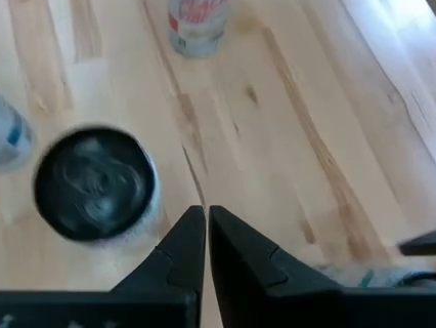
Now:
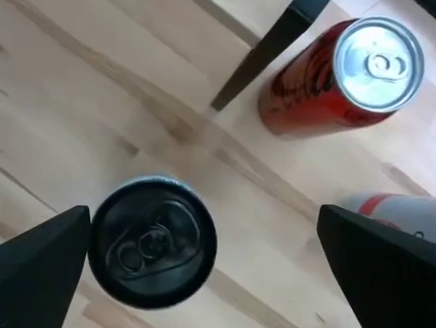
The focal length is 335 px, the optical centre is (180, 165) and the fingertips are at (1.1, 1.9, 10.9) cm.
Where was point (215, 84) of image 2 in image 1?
[411, 230]
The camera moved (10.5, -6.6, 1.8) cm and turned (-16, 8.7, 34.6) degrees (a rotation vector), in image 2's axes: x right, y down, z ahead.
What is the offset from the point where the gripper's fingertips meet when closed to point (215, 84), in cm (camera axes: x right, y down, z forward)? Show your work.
In image 1: (411, 230)
Lens distortion: small
Corrected for the turn = (411, 230) rotated by (16, -8.7, -34.6) degrees = (322, 18)
Shift in x = 322 − 215 = 107 px
Pixels from centre = 322 − 180 = 142 px
Depth = (focal length × move right − pixels from centre × move ahead) ÷ shift = (335 × 10.5 − 142 × 1.8) ÷ 107 = (3517.5 − 255.6) ÷ 107 = 3261.9 ÷ 107 = 30.5 cm
Right of the camera = (x − centre x) × depth ÷ focal length = (215 − 180) × 30.5 ÷ 335 = 3.2 cm
Down from the camera = (y − centre y) × depth ÷ focal length = (84 − 165) × 30.5 ÷ 335 = -7.4 cm
From the fingertips = (right, down, depth) − fingertips = (3.2, -7.4, 30.5) − (1.1, 1.9, 10.9) = (2.1, -9.3, 19.6) cm
If I closed now, would that point be between the fingertips? no
